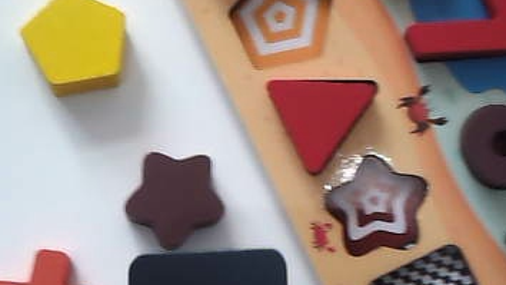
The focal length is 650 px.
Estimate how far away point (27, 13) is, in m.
0.247
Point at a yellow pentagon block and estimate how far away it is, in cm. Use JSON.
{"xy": [73, 39], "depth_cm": 22.9}
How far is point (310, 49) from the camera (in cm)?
23.0
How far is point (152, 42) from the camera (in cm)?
24.7
